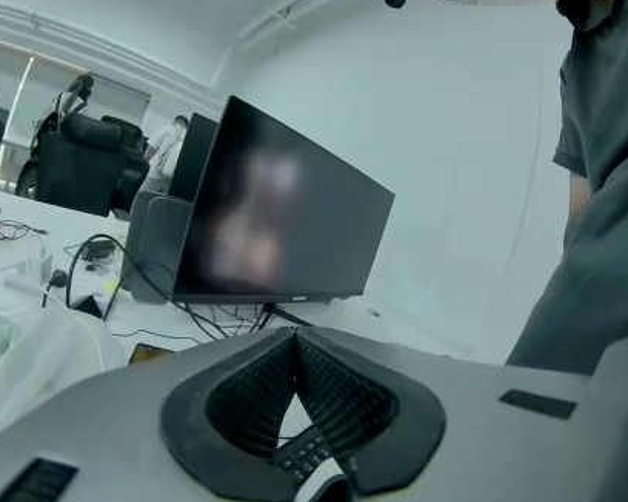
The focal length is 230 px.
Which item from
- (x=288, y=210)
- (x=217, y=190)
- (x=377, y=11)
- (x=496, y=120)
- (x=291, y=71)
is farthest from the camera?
(x=291, y=71)

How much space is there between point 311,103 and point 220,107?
1.809 m

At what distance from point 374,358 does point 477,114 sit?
1.279 meters

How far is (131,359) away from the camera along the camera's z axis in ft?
1.015

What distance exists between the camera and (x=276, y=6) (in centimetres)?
149.9

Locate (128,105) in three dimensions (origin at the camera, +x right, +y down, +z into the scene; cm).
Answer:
(-253.3, -193.6, 218.7)

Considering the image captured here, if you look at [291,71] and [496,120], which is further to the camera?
[291,71]

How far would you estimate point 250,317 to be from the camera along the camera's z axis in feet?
1.970

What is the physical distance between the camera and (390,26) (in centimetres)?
120.0

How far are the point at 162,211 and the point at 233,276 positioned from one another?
0.194m

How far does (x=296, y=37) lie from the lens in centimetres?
198.3

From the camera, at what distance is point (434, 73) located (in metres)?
1.007

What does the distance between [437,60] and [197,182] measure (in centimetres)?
144.0

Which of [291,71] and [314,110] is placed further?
[291,71]

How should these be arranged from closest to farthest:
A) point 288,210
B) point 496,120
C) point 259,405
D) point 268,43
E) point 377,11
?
point 259,405 → point 288,210 → point 496,120 → point 377,11 → point 268,43

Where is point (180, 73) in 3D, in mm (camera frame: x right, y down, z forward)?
(-1581, -2115, 2005)

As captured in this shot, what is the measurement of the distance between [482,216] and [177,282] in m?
1.076

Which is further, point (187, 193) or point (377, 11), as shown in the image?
point (377, 11)

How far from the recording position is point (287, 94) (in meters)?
1.908

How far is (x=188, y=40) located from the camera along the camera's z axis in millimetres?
1873

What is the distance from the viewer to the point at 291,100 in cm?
184.1

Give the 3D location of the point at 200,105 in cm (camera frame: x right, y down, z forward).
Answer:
(-155.0, -199.5, 257.3)

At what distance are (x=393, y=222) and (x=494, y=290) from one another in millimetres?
541
